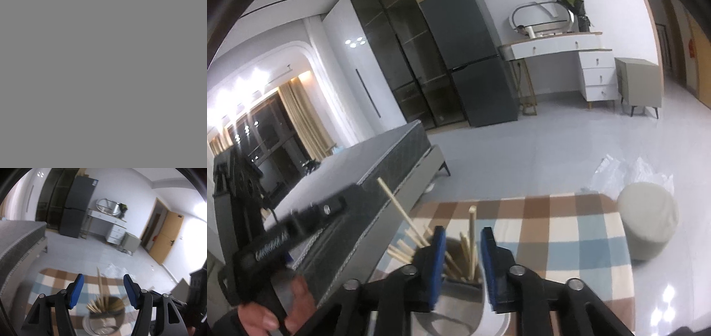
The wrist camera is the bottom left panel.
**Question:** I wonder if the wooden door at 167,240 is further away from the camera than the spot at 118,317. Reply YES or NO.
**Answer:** YES.

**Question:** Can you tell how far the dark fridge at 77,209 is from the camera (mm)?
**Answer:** The dark fridge at 77,209 appears at a camera distance of 1370 mm.

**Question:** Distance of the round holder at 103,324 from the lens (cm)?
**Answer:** The estimated depth of the round holder at 103,324 from the camera is 19.1 cm.

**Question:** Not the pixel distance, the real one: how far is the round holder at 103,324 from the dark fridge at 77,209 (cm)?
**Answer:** Going straight from the round holder at 103,324 to the dark fridge at 77,209 covers 174.9 cm.

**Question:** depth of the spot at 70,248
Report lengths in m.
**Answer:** From the viewpoint of this photo, the spot at 70,248 is 1.341 m away.

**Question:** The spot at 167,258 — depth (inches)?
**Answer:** The distance between the lens and the spot at 167,258 is 85.3 in.

